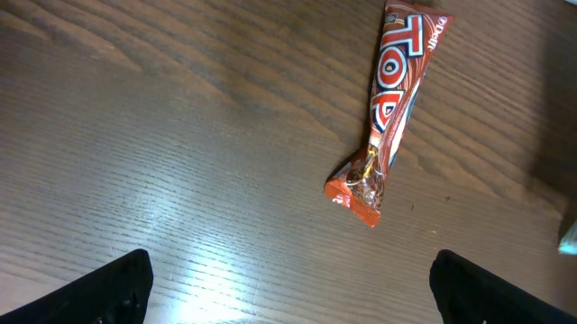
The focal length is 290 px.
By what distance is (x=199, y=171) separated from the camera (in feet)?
0.776

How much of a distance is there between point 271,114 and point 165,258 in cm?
15.1

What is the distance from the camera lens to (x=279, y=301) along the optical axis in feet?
0.898

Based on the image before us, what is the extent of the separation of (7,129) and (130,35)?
10.9 centimetres

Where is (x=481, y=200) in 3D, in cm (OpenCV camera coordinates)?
(19.2, 3.8, 29.2)

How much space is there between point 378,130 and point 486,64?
0.446 feet

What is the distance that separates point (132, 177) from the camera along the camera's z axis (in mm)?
228

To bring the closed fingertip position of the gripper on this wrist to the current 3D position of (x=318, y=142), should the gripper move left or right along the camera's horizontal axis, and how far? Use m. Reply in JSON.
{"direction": "right", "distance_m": 0.024}

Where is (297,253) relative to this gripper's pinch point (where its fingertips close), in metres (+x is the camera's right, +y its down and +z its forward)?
(0.007, 0.049, 0.172)

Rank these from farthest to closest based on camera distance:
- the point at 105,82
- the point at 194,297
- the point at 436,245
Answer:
the point at 436,245 → the point at 194,297 → the point at 105,82

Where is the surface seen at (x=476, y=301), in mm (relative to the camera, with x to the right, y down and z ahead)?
(46, 35, 72)

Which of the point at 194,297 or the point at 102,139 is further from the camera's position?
the point at 194,297

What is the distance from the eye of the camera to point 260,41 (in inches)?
8.84

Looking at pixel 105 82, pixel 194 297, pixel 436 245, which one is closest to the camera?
pixel 105 82

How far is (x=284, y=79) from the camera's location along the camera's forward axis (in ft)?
0.766

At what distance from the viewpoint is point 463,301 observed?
0.256 ft

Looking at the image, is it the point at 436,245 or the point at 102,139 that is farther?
the point at 436,245

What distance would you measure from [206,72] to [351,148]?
0.439ft

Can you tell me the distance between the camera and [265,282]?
0.267 m

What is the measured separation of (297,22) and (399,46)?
7.9 centimetres

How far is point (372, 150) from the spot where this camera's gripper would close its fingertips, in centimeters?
14.9

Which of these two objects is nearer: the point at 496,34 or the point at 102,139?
the point at 102,139

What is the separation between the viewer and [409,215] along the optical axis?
280 mm

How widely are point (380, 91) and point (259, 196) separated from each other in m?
0.129

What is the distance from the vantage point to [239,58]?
0.224 meters

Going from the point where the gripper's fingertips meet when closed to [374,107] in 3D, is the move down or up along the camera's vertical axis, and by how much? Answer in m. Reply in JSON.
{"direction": "up", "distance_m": 0.076}

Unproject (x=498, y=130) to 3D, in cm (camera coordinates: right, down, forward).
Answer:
(19.9, -3.2, 27.8)
